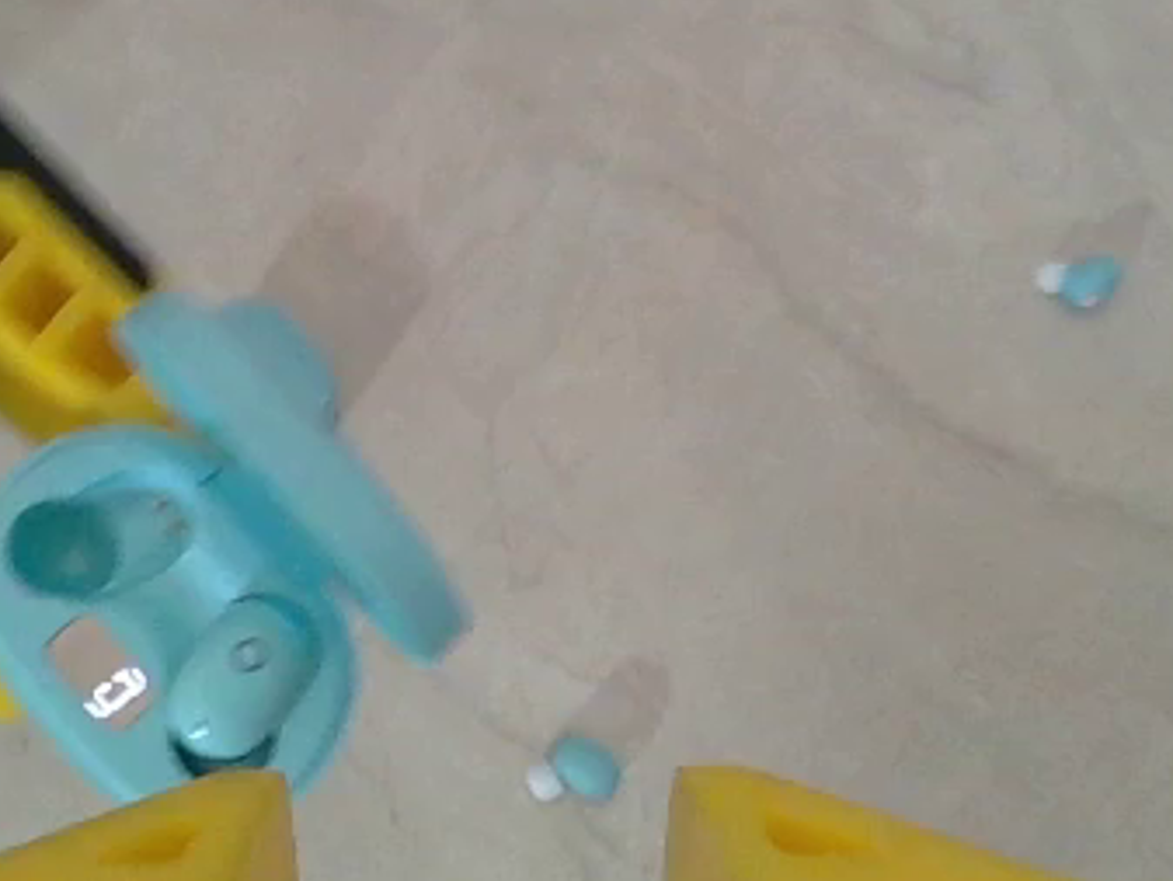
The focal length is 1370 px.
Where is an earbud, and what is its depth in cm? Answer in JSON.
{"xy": [238, 687], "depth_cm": 17.7}
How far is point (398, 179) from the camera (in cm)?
53.0
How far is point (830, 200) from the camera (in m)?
0.512
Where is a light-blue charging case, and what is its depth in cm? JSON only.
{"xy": [130, 531], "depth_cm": 19.1}
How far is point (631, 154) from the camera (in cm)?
52.8
